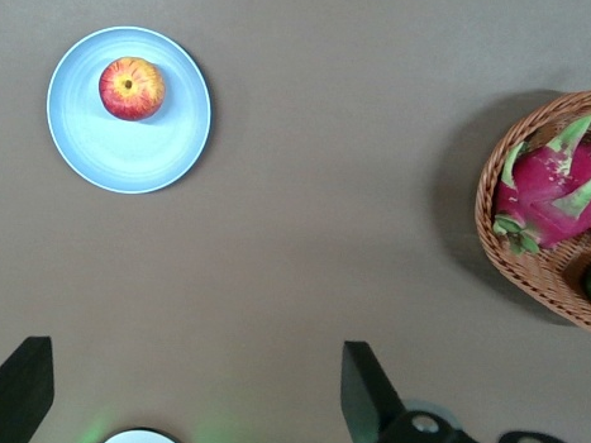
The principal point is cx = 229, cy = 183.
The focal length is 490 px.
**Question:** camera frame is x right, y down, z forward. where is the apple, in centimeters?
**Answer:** -10.5, -10.5, 53.9

